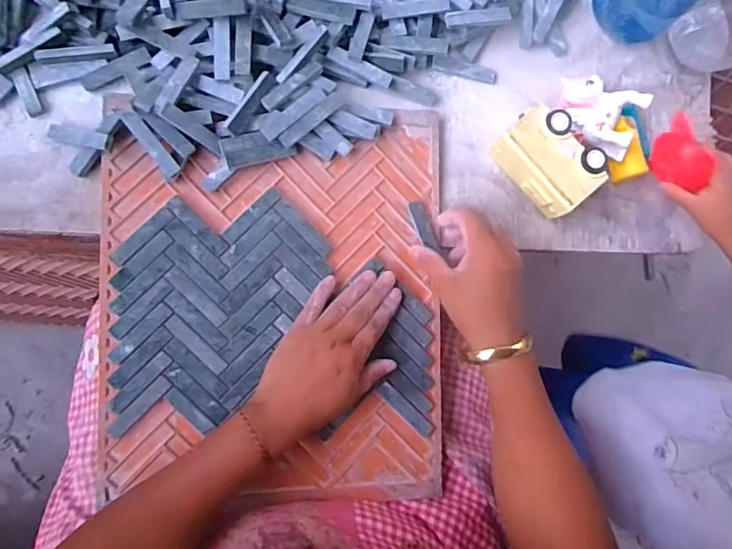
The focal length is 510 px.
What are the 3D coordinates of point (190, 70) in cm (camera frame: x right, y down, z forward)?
(-15.8, -18.4, 45.6)

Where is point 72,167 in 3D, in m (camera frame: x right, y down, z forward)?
(-0.257, -0.094, 0.443)

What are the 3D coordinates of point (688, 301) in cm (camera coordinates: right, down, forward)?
(67.0, 5.7, 105.2)

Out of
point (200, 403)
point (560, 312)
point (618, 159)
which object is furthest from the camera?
point (560, 312)

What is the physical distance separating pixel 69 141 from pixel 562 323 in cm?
88.8

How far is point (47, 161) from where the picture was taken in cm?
44.2

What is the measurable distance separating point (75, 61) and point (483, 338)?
0.433m

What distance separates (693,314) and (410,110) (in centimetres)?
88.2

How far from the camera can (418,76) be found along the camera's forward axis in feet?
1.643

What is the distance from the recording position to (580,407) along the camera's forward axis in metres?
0.514

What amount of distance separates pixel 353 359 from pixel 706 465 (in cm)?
28.7

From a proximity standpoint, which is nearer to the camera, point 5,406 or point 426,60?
point 426,60

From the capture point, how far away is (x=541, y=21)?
51.2 cm

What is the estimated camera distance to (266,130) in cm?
45.4

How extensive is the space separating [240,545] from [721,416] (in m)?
0.401

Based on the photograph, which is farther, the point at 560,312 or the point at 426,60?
the point at 560,312

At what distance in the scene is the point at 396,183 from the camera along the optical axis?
487mm

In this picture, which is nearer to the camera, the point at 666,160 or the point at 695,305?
the point at 666,160

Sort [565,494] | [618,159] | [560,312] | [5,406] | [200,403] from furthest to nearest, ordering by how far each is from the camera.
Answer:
1. [560,312]
2. [5,406]
3. [618,159]
4. [200,403]
5. [565,494]

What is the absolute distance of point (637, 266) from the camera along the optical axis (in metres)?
1.021

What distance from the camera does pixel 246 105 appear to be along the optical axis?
45.8cm

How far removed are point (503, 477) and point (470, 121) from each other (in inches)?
13.25

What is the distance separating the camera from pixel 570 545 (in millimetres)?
383
